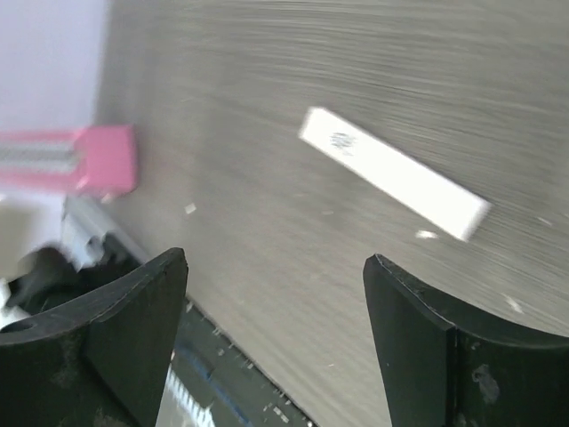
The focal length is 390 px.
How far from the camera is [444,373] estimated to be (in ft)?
0.253

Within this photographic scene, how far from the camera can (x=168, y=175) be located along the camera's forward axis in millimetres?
479

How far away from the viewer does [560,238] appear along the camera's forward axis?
0.676 feet

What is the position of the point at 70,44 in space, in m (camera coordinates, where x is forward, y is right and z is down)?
(0.635, -0.357, -0.283)

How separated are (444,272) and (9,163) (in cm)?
49.3

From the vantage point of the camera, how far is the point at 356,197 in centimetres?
29.3

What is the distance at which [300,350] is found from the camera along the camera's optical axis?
337 mm

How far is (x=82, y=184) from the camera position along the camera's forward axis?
0.502 m

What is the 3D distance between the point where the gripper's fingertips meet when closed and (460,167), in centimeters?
15.3

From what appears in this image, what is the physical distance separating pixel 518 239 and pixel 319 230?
0.144 metres

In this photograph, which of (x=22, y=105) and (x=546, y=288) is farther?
(x=22, y=105)

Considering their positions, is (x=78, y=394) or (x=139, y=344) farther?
(x=139, y=344)

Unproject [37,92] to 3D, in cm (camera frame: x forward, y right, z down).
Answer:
(63.3, -41.1, -20.2)

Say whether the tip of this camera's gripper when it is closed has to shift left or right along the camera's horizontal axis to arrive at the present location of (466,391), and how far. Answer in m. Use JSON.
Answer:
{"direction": "right", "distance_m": 0.036}

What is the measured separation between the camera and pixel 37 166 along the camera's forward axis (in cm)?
47.7

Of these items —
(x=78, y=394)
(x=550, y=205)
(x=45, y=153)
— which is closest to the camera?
(x=78, y=394)

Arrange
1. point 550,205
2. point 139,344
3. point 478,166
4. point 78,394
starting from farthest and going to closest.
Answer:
point 478,166 → point 550,205 → point 139,344 → point 78,394

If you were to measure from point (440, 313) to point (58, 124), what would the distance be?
0.752m

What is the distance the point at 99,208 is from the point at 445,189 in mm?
563

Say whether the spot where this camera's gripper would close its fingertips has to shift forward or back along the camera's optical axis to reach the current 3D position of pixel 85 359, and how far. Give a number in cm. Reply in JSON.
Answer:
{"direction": "back", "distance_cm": 7.7}

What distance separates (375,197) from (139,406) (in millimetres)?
219

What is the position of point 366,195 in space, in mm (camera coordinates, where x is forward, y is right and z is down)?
(287, 61, -14)

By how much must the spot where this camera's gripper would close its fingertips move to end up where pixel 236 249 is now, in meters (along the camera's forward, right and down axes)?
(0.243, -0.045, 0.019)

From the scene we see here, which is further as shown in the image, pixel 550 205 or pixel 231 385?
pixel 231 385

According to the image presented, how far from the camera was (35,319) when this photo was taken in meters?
0.080

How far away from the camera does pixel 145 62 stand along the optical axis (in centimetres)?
51.0

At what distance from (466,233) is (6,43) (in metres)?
0.693
